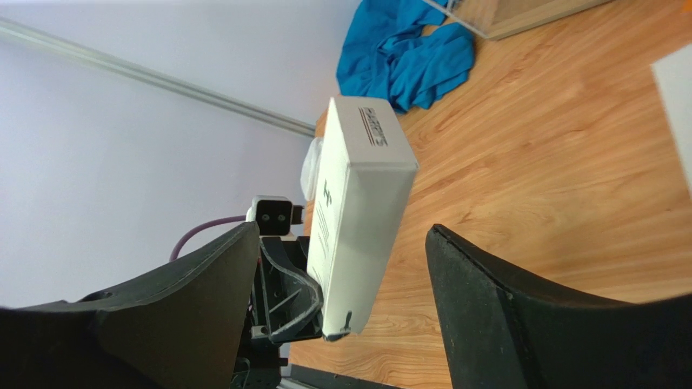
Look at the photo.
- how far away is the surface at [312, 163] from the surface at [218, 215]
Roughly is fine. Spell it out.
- three hundred twenty-one millimetres
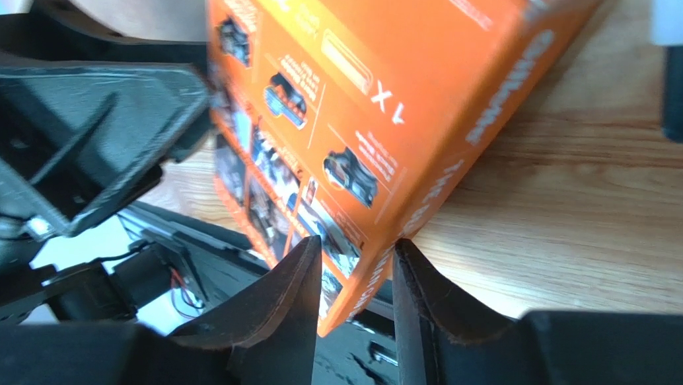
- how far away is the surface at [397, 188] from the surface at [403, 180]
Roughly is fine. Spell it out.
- three millimetres
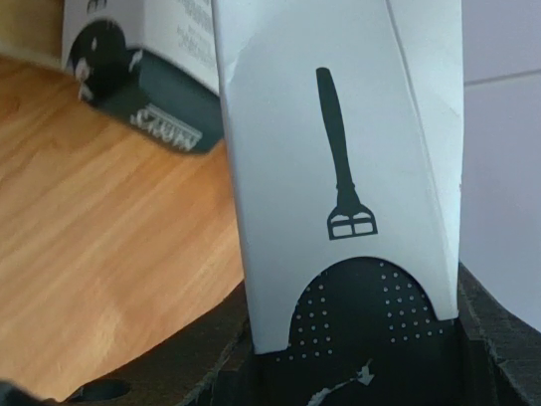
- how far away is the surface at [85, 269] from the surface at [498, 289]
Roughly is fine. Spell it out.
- five hundred seventeen millimetres
